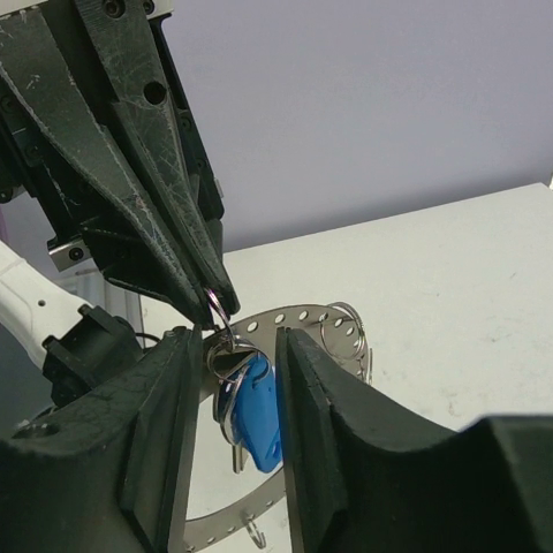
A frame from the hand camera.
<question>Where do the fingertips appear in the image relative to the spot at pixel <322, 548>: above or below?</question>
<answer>Above.</answer>
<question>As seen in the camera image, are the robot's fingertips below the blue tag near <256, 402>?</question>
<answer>No.</answer>
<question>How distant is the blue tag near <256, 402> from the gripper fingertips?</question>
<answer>2.0 cm.</answer>
